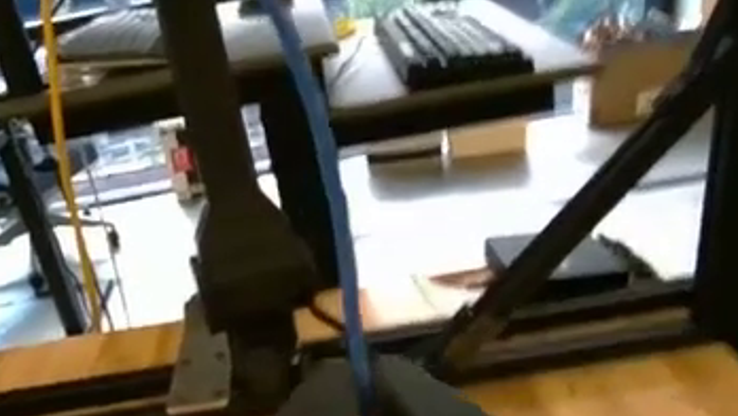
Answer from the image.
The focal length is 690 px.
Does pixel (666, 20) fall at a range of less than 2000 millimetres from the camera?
No.
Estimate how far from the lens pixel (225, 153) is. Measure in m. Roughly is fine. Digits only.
0.49
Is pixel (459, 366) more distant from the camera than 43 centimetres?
Yes.
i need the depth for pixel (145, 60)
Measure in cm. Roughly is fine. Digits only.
91
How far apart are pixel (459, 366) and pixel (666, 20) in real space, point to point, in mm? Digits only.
3428
